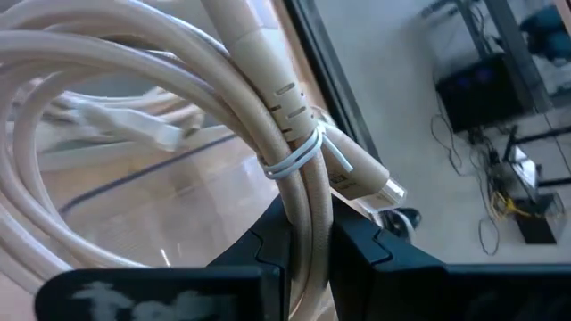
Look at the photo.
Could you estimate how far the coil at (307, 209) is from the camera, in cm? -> 8.3 cm
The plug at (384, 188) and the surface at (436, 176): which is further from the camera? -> The surface at (436, 176)
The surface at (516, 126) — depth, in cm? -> 301.8 cm
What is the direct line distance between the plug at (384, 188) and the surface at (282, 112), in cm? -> 5.1 cm
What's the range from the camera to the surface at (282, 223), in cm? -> 8.0 cm
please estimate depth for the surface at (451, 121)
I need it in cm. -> 266.5 cm
